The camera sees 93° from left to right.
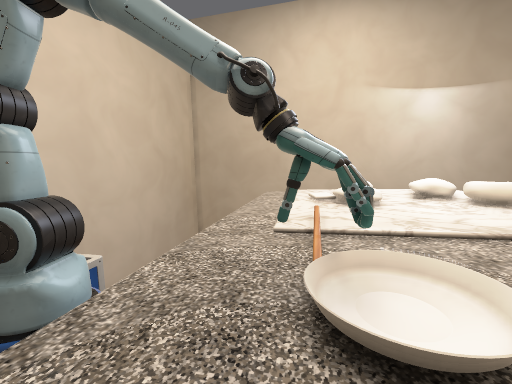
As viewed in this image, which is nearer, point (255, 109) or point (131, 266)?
point (255, 109)

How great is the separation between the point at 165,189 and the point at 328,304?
2.106 m

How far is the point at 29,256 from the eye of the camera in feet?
1.348

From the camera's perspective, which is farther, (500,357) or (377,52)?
(377,52)

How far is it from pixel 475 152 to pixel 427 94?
67.1 centimetres

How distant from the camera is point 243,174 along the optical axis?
2.671 metres

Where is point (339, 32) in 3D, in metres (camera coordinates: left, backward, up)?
(-0.795, -2.310, 1.518)

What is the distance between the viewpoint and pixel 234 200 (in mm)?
2727

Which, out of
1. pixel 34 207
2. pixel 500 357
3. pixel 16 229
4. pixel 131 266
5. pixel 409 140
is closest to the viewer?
pixel 500 357

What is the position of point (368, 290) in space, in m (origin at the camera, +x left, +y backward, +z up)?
(-0.182, -0.393, -0.160)

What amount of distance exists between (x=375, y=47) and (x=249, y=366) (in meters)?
2.754

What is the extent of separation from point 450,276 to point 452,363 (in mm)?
214

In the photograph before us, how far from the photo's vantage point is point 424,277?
0.403 metres

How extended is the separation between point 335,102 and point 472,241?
6.647 feet

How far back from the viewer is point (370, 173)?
2385 millimetres

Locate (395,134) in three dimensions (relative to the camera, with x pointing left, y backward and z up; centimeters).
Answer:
(-132.2, -230.0, 54.5)

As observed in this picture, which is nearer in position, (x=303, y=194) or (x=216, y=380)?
(x=216, y=380)

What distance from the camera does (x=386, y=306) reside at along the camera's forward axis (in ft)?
1.149

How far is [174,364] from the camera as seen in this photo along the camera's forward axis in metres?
0.266

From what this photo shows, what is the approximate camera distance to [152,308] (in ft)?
1.225

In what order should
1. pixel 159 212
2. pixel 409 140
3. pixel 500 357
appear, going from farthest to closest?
pixel 409 140 > pixel 159 212 > pixel 500 357

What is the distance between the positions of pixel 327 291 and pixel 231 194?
238.4 cm

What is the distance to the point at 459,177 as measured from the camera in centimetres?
222.3
